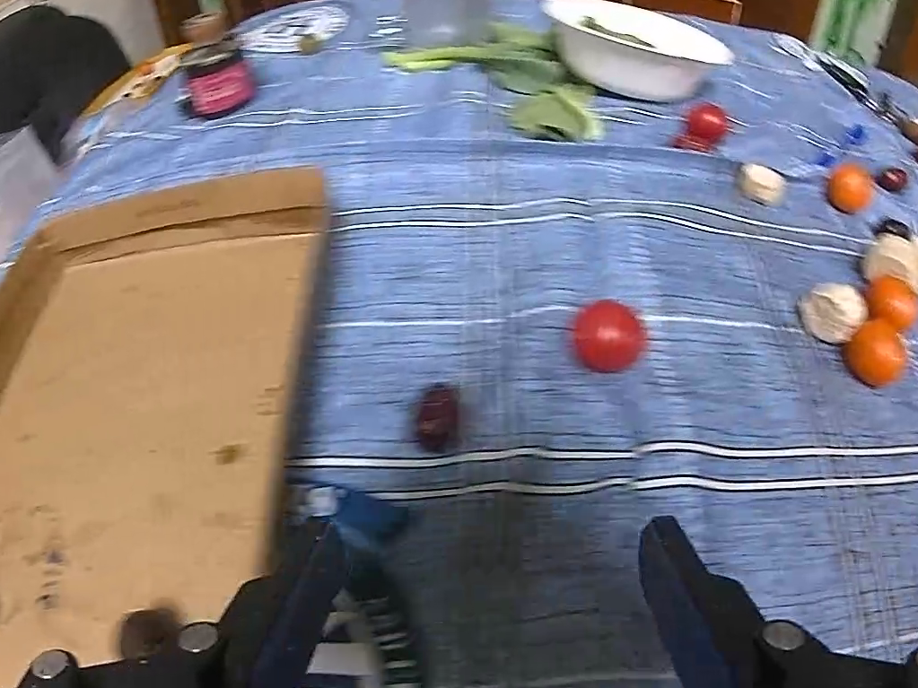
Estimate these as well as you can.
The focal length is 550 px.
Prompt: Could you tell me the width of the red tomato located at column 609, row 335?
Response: 33 mm

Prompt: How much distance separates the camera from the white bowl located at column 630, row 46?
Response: 318 mm

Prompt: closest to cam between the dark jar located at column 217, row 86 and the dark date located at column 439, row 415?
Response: the dark date

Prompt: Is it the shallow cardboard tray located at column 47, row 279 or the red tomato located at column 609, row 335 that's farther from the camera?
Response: the shallow cardboard tray

